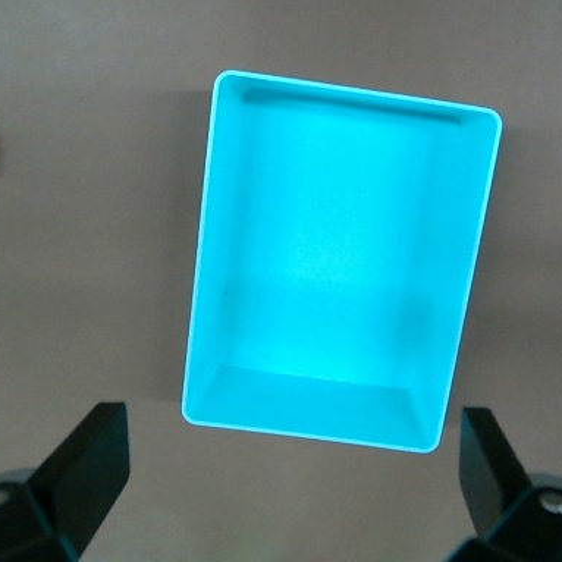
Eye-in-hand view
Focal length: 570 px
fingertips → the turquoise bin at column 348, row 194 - 41.6 cm
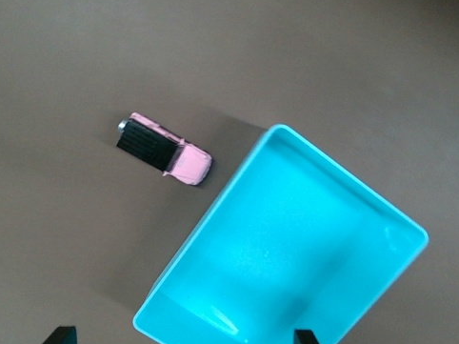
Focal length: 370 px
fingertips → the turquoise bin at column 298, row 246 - 40.6 cm
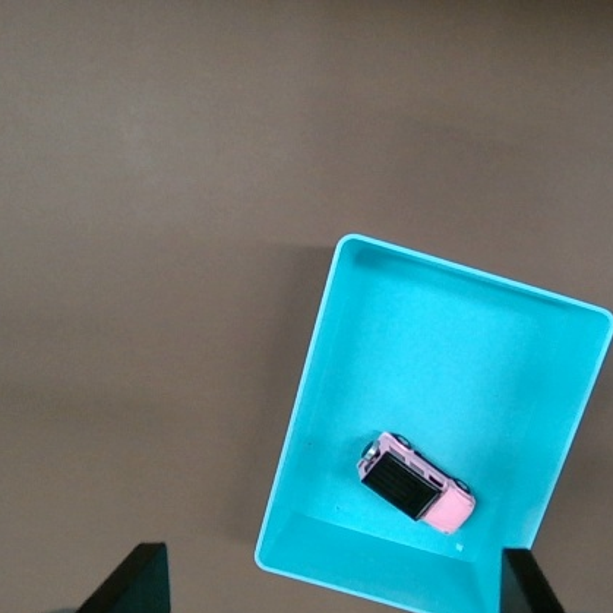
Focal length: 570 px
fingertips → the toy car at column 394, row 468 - 38.6 cm
